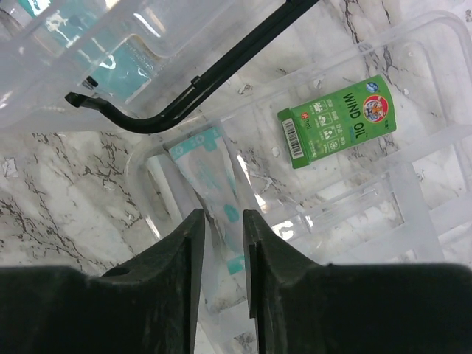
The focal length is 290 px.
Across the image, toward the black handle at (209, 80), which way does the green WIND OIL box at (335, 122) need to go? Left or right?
left

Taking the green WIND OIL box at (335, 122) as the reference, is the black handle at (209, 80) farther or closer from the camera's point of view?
closer

